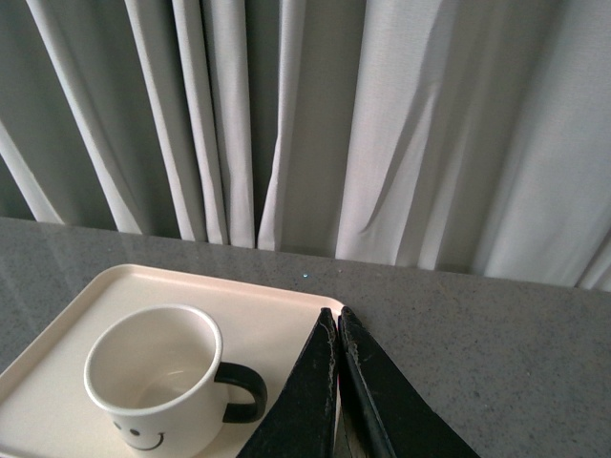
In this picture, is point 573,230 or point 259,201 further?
point 259,201

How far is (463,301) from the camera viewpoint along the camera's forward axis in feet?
1.422

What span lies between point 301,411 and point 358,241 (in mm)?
409

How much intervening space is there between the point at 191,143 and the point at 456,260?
35.6 cm

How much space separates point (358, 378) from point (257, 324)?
1.120 ft

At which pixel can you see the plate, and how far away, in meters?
[277, 320], 0.407 meters

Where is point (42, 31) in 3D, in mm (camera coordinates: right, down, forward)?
(-261, -201, 374)

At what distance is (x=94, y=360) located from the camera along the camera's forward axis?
10.44 inches

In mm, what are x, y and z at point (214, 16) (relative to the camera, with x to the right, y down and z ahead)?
(-83, -196, 340)

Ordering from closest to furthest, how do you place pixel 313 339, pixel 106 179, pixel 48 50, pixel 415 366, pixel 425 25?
pixel 313 339
pixel 425 25
pixel 415 366
pixel 48 50
pixel 106 179

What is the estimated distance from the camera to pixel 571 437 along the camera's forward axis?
0.305 metres

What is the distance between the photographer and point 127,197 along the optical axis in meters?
0.502

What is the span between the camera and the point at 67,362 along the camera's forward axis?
1.183ft

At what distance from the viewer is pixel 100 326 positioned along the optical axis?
1.304 feet

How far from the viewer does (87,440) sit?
0.301 meters

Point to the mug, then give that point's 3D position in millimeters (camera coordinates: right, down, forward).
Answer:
(158, 377), at (-134, 131, 343)

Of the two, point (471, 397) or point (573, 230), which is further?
point (573, 230)

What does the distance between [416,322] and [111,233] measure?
0.432 metres

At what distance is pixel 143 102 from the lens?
0.444 metres
